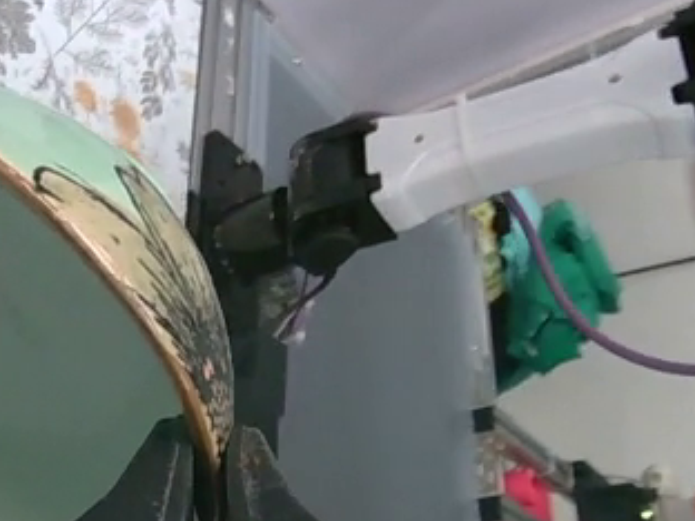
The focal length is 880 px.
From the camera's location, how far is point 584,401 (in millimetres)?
2535

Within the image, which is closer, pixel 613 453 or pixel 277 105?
pixel 277 105

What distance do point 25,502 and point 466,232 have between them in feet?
3.39

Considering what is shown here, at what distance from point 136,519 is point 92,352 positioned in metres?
0.09

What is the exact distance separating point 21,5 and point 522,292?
0.94 meters

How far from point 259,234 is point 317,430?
0.18 m

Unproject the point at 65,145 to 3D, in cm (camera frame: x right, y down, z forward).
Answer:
(-4.3, -1.8, 13.1)

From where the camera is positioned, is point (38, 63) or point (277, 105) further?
point (277, 105)

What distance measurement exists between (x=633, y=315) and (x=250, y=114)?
204.0cm

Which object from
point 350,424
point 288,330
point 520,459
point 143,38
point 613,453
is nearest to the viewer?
point 143,38

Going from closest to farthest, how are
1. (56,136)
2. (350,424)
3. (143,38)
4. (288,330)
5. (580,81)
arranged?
(56,136), (580,81), (143,38), (288,330), (350,424)

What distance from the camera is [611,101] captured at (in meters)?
0.54

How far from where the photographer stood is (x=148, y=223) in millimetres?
135

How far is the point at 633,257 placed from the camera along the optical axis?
8.779 feet

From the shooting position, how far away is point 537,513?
1.09 m

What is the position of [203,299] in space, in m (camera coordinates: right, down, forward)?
(-0.024, 0.007, 0.144)

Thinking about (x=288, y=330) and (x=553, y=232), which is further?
(x=553, y=232)

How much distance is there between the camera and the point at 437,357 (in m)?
0.99

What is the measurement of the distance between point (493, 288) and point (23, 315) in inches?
46.92

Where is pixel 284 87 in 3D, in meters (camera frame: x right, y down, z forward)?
(-0.063, -0.165, 0.858)

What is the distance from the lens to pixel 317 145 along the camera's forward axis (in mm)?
622

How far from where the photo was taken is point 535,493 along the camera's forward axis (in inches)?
43.51

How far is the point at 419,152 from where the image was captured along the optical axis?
584 millimetres
